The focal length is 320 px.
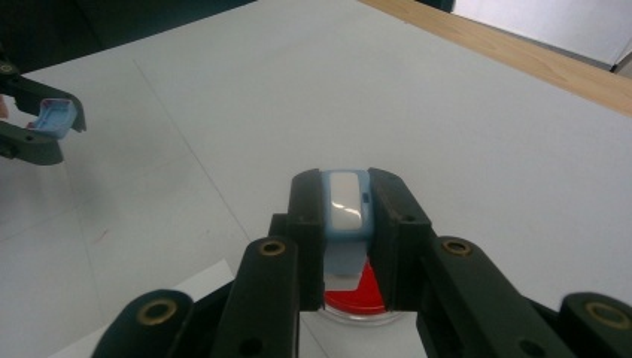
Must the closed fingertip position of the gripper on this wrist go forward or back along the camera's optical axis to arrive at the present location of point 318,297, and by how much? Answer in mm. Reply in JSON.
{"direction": "back", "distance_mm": 32}

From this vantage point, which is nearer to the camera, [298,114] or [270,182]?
[270,182]

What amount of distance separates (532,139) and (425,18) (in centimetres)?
25.7

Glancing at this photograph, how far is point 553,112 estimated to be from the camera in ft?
0.875

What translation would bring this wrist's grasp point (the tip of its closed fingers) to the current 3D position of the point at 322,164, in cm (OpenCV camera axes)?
(-0.3, -1.9, 13.5)

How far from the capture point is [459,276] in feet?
0.204

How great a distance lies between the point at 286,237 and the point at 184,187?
0.192 m

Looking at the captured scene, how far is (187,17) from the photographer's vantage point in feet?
3.310

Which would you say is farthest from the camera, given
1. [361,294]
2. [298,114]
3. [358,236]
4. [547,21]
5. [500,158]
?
[547,21]

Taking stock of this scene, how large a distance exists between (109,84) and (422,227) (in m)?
0.381

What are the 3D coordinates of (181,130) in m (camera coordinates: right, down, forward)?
(-0.119, -0.044, 0.287)

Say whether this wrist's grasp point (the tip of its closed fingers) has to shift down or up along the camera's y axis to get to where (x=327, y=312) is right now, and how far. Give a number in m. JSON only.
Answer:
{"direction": "down", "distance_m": 0.064}

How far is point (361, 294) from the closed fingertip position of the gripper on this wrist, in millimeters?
76

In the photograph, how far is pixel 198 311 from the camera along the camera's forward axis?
62 mm

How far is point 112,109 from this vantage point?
31.4 cm

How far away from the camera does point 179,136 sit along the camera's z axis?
0.281 m

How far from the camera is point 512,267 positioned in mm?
183

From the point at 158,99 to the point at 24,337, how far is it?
219 mm

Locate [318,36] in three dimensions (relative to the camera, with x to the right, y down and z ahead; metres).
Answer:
(0.004, -0.170, 0.383)

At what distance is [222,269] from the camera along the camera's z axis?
0.644ft

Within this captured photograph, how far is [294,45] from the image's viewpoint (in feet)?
1.222

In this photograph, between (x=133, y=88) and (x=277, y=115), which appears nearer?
(x=277, y=115)

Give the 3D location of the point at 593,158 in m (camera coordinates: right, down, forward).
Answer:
(0.202, -0.015, 0.231)

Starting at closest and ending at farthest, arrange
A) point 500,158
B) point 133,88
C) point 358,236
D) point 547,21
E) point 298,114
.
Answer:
point 358,236 → point 500,158 → point 298,114 → point 133,88 → point 547,21

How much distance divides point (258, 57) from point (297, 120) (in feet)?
0.400

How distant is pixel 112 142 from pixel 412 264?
29.2cm
